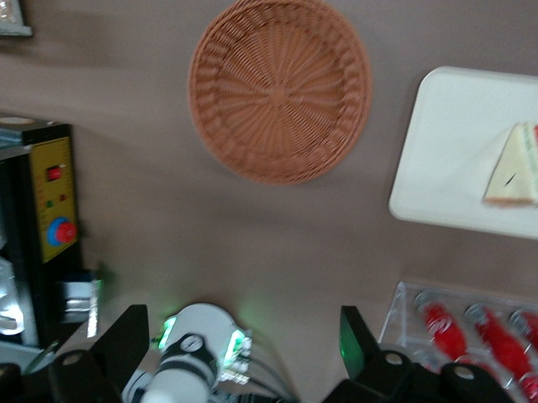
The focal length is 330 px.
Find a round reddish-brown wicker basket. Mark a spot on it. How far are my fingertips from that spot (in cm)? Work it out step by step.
Where the fingertips would meet: pixel (247, 310), depth ~ 16.3 cm
Round reddish-brown wicker basket: pixel (281, 77), depth ~ 54.8 cm
Ahead = object depth - fingertip depth = 54.8 - 16.3 = 38.5 cm
Right of the fingertips ~ 2.9 cm
Down from the fingertips ~ -26.9 cm
Straight-line distance = sqrt(ahead**2 + right**2 + down**2) = sqrt(38.5**2 + 2.9**2 + (-26.9)**2) = 47.1 cm
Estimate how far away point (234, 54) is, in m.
0.542
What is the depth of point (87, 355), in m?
0.107
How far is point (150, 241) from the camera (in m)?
0.707
